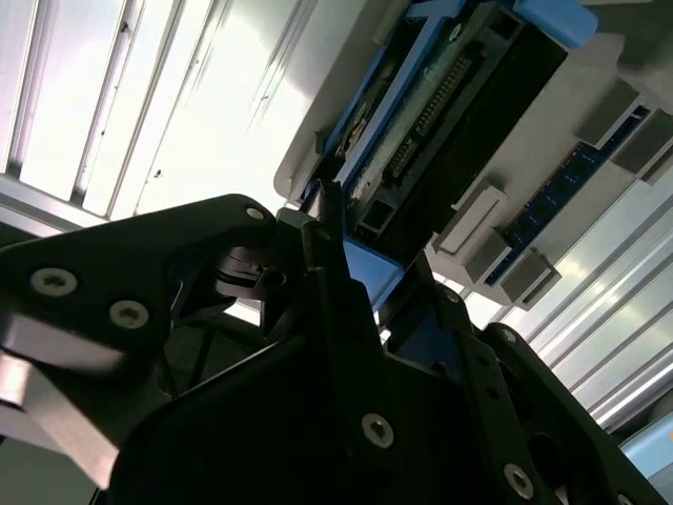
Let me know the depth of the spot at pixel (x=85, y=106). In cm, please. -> 24.6 centimeters
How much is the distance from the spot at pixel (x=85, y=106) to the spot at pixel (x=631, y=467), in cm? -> 29.5 centimeters
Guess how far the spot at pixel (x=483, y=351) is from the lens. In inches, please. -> 3.8 inches
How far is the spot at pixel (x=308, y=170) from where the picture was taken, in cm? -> 23.8 centimeters
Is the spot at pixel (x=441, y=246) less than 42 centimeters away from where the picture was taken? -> yes
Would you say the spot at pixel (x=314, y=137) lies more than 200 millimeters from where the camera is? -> yes
